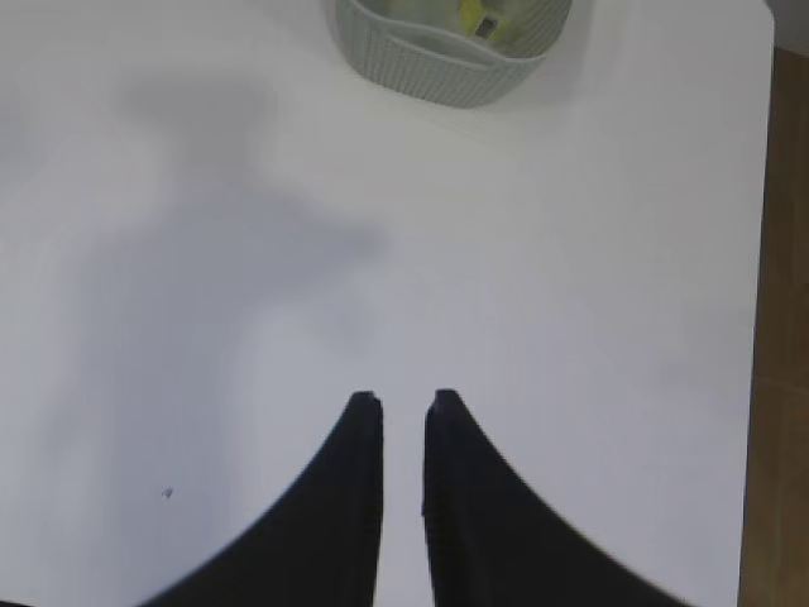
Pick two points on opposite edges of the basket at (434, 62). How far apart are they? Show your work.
True size ≈ 13.7 cm
Edges: (345, 53), (544, 53)
Apparent size = 544 - 345 = 199 px
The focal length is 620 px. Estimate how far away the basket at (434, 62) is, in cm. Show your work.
Distance from the camera = focal length * true size / apparent size = 620 * 13.7 / 199 = 42.7 cm
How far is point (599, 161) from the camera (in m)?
0.489
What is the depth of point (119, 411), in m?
0.383
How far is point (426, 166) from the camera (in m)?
0.459
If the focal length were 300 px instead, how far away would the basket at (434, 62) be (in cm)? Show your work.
Distance from the camera = focal length * true size / apparent size = 300 * 13.7 / 199 = 20.7 cm
